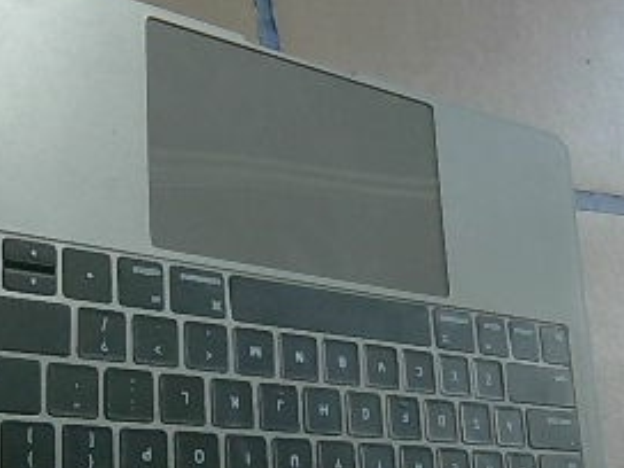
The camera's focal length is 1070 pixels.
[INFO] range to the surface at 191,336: 35.3 centimeters
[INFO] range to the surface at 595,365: 49.0 centimeters
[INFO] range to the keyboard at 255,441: 35.5 centimeters
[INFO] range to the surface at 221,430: 35.1 centimeters
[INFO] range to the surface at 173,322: 35.1 centimeters
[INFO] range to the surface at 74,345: 32.8 centimeters
